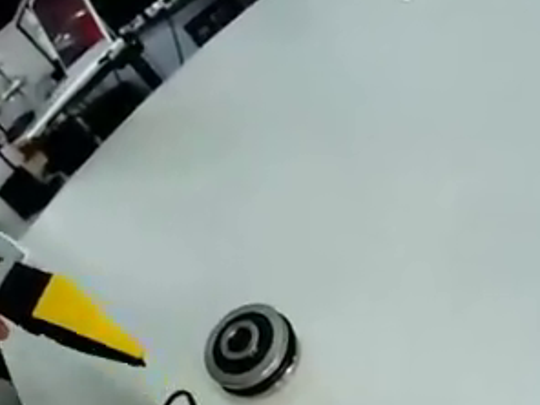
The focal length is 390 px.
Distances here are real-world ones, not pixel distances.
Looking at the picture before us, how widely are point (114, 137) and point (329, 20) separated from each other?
388 mm

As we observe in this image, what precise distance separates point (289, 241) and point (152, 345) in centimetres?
10.4

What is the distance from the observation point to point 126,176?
0.437 metres

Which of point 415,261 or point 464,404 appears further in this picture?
point 415,261

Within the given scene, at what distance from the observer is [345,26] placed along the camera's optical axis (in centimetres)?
44.4

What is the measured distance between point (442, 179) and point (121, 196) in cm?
32.6

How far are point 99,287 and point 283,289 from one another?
0.174 metres

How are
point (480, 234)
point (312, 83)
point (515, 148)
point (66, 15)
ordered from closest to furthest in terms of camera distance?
1. point (480, 234)
2. point (515, 148)
3. point (312, 83)
4. point (66, 15)

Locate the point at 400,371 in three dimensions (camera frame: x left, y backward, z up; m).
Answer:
(-0.056, -0.141, -0.066)

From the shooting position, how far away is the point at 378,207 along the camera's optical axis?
0.212m

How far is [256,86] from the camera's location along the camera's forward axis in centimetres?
42.7

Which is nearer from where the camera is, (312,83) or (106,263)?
(106,263)

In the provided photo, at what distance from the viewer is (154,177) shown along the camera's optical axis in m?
0.389

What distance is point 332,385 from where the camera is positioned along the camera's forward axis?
0.150 metres

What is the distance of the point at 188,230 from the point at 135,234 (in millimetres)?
67

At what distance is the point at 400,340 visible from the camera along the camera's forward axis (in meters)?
0.151

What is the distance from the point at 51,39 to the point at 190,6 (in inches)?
51.34

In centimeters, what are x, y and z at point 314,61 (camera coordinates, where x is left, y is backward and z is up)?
(-5.3, -40.2, 15.4)

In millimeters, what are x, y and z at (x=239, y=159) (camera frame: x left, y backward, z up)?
(25, -324, 36)

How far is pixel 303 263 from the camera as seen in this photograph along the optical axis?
0.208 metres

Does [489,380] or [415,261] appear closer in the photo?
[489,380]

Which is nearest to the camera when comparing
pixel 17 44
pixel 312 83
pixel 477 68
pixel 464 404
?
pixel 464 404

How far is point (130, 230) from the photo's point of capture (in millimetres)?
333
